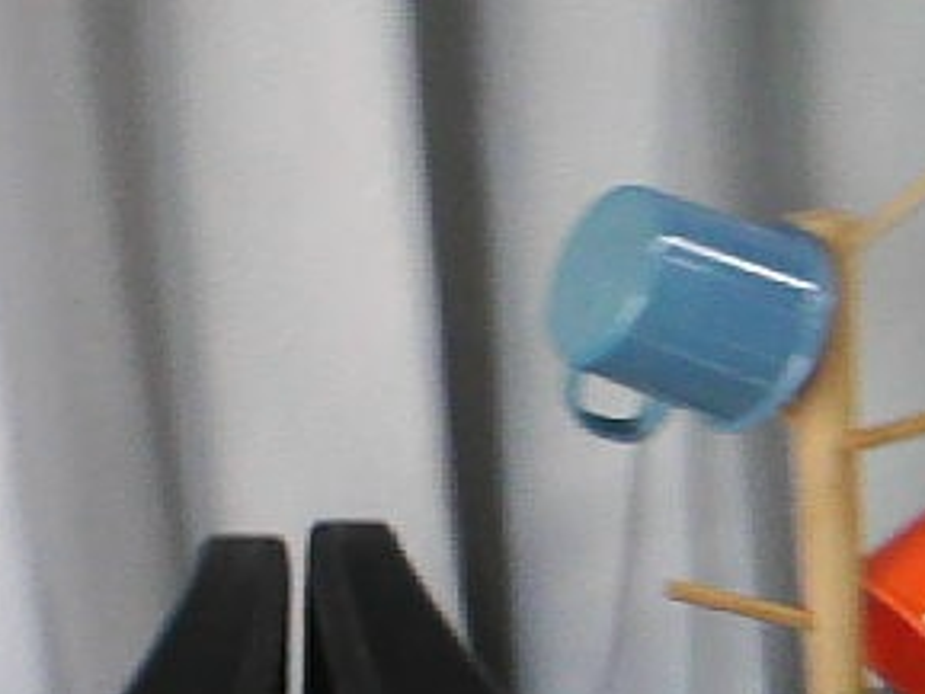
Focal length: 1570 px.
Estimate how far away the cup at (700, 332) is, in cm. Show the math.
Physical size ≈ 9.6 cm
Endpoints: (553, 292), (815, 364)
Size in the image = √((815 − 553)² + (364 − 292)²) = 272 px
Distance from the camera = focal length × physical size ÷ size in the image = 1570 × 9.6 ÷ 272 = 55.4 cm
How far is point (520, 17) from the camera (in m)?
0.67
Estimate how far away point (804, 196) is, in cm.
73.6
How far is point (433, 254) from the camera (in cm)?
68.3
